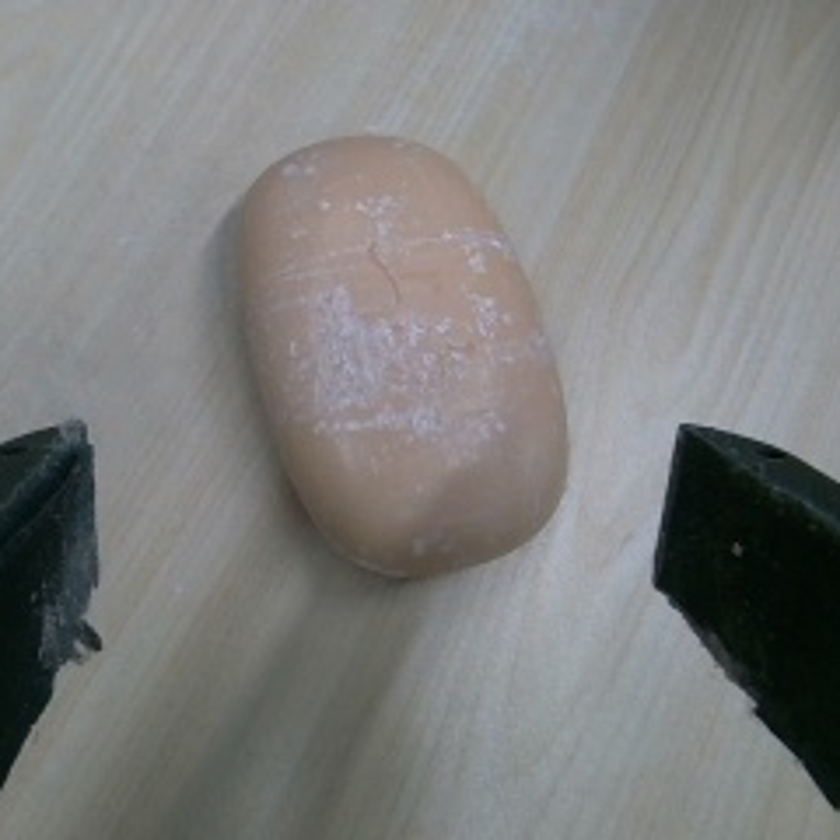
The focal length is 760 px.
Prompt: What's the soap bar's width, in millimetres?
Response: 56 mm

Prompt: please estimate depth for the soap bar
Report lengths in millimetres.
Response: 140 mm

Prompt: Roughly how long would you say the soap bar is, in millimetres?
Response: 91 mm

